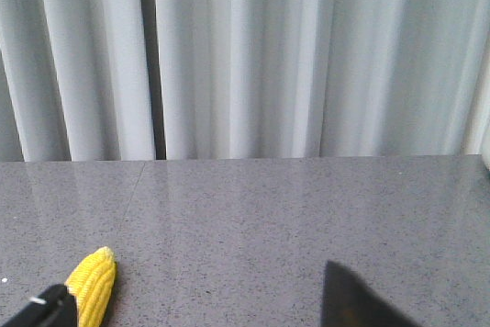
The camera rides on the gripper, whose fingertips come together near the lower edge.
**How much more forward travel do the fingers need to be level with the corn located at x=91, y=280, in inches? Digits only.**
11.1

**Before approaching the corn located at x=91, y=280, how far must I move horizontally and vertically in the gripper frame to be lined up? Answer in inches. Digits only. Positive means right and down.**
(-4.1, 6.5)

